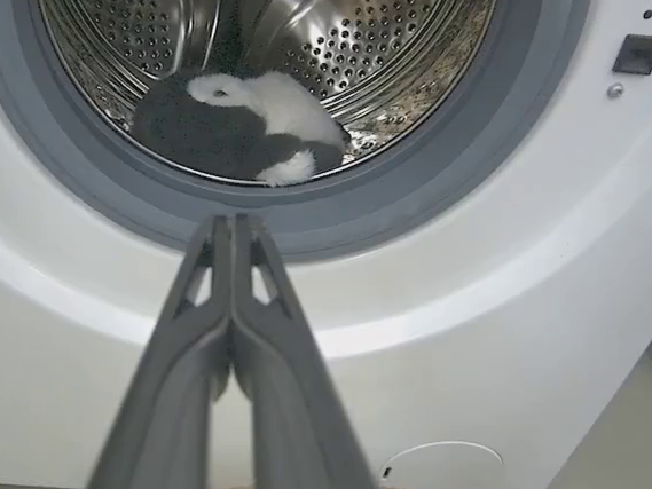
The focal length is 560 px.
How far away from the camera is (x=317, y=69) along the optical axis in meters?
0.673

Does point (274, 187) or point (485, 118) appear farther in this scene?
point (274, 187)

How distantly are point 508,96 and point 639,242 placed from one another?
0.137m

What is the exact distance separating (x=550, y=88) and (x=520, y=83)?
0.060 ft

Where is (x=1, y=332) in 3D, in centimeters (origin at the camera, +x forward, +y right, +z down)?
(39.1, -24.0, 6.7)

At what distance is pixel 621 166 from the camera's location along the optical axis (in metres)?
0.376

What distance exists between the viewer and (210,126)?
46.7 cm

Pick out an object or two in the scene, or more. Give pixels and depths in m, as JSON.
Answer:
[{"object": "toy", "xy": [243, 127], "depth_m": 0.476}]

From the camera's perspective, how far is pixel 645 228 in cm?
38.6

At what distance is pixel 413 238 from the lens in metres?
0.401

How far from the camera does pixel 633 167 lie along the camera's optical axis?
0.372 m

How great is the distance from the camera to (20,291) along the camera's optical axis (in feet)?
1.211

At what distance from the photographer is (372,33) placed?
2.199 feet

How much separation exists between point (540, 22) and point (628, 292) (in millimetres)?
207

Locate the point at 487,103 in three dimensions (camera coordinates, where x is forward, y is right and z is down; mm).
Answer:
(358, 98, -87)

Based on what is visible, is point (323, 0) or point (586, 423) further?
point (323, 0)

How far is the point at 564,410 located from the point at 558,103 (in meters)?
0.276

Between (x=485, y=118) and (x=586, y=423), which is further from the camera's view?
(x=586, y=423)
